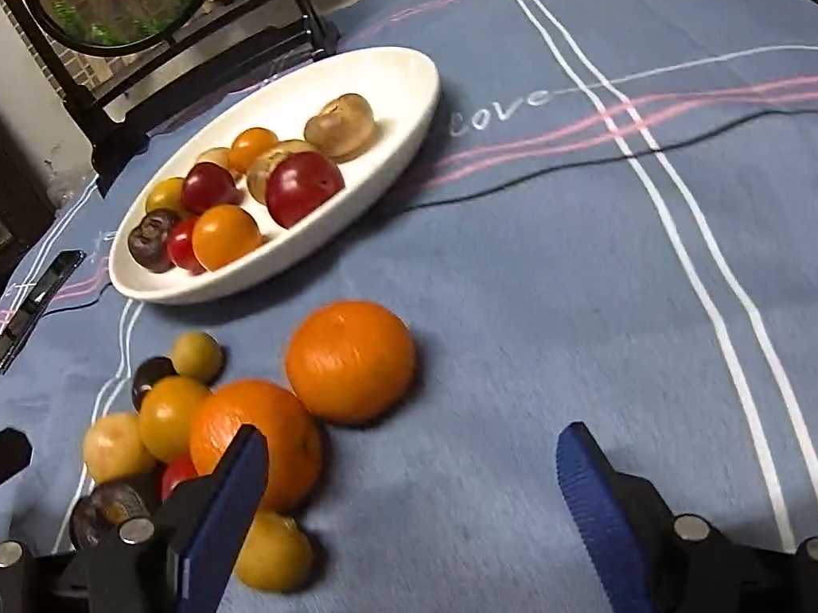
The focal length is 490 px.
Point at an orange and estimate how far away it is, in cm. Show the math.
Pixel: (348, 358)
Opposite edges: (302, 401), (399, 320)
Size in pixels = sqrt((399 - 302)**2 + (401 - 320)**2) = 126 px
Actual size ~ 4.2 cm
Distance from the camera = focal length * actual size / size in pixels = 490 * 4.2 / 126 = 16.3 cm
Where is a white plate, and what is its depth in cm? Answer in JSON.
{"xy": [397, 82], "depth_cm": 31.0}
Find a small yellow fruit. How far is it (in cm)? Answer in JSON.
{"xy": [273, 563], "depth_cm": 12.7}
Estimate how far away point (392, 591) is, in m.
0.127
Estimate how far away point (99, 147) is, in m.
0.543
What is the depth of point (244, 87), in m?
0.550
